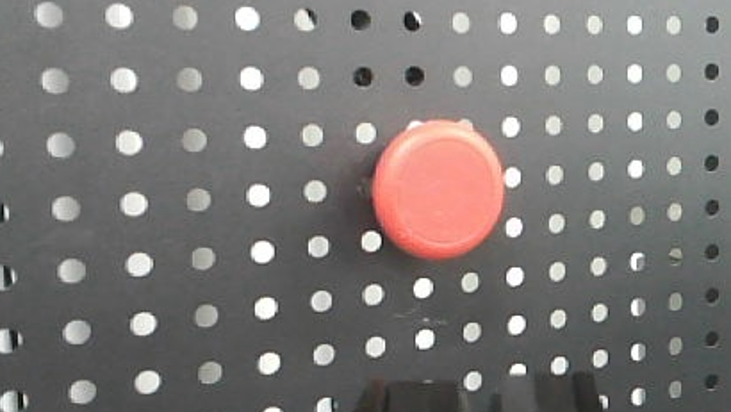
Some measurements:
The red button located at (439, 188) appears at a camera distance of 24.9 centimetres.
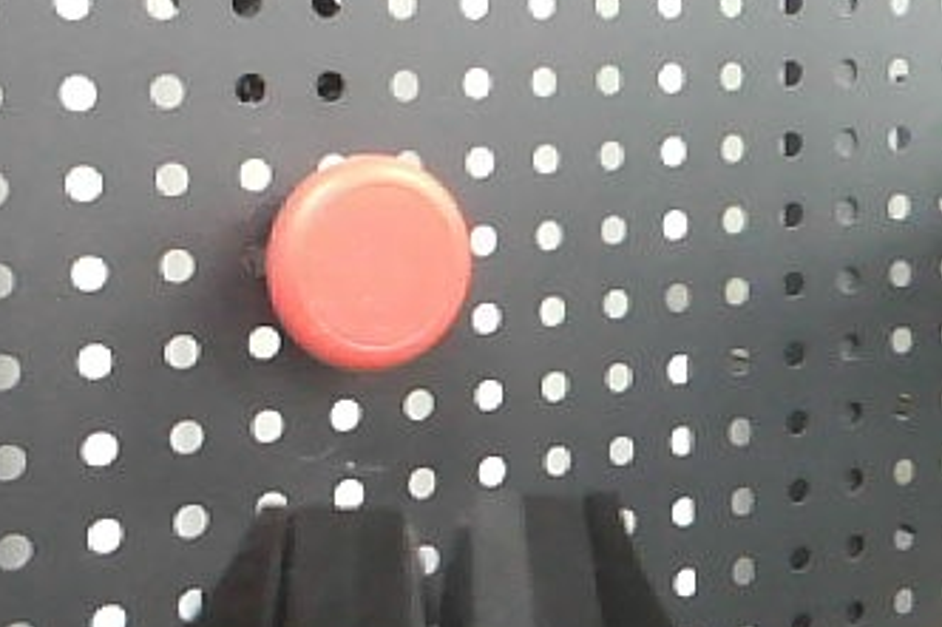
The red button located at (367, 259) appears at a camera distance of 25.3 centimetres.
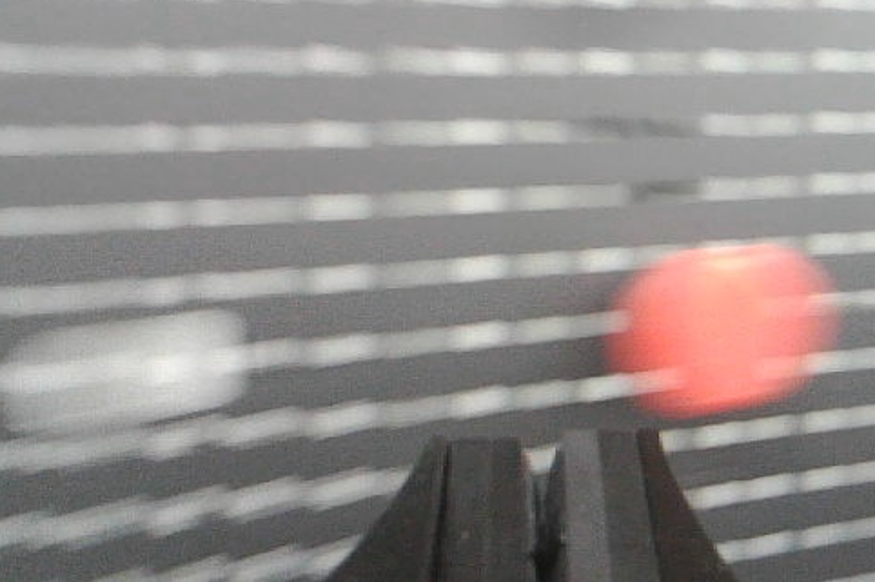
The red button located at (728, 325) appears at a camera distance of 20.4 centimetres.
